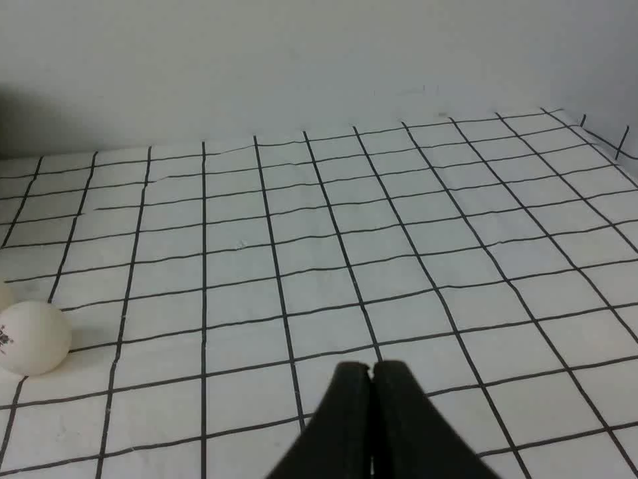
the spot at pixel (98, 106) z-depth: 55.4 cm.
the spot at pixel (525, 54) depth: 56.7 cm.
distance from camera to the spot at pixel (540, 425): 28.8 cm.
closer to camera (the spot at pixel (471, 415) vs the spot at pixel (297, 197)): The spot at pixel (471, 415).
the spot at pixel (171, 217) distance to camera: 47.0 cm.
